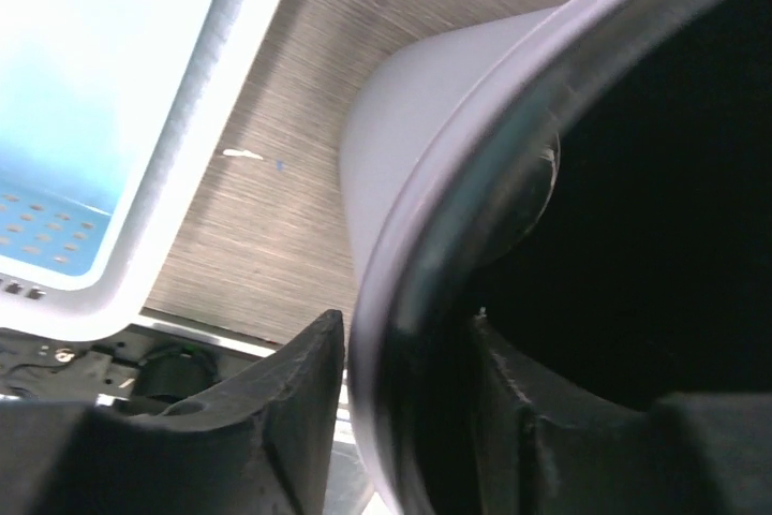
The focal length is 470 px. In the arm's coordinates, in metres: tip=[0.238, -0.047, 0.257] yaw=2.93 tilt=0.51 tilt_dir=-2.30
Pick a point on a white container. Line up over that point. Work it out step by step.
White container: pixel (71, 236)
Spot straight below the gripper: (402, 319)
Error right in the picture ≈ -0.166 m
Error up in the picture ≈ -0.031 m, after correcting for the viewing angle (in raw pixels, the point is above the landing spot)
Picture right, in the arm's axes = (cos(yaw), sin(yaw)) = (cos(2.93), sin(2.93)) = (-0.978, 0.210)
Picture up, in the arm's axes = (-sin(yaw), cos(yaw)) = (-0.210, -0.978)
Move = error right × picture right + error up × picture up = -0.166 × (-0.978, 0.210) + (-0.031) × (-0.210, -0.978) = (0.169, -0.005) m
Target = tip + move = (0.238, -0.047) + (0.169, -0.005) = (0.407, -0.052) m
Length of the move = √(0.169² + (-0.005)²) = 0.169 m
Lined up before the move (within 0.02 m)? 0.169 ≥ 0.02, so no
